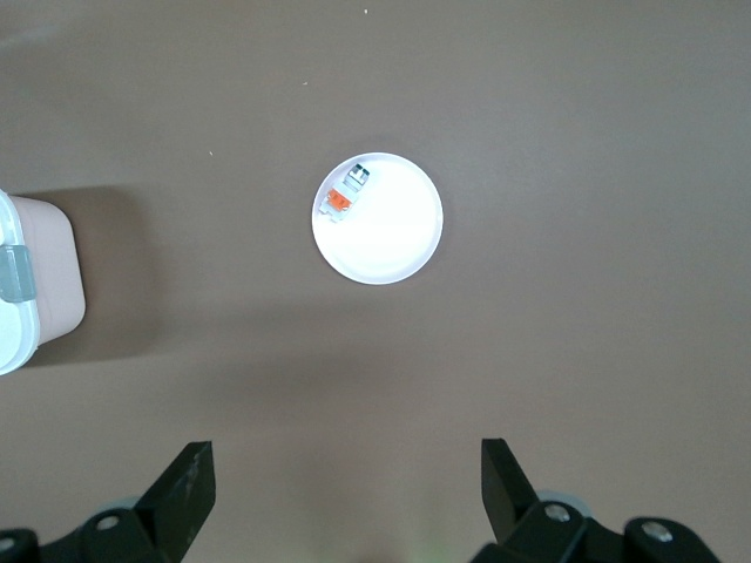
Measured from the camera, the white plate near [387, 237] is 657 mm away.
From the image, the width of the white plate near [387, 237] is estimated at 186 mm.
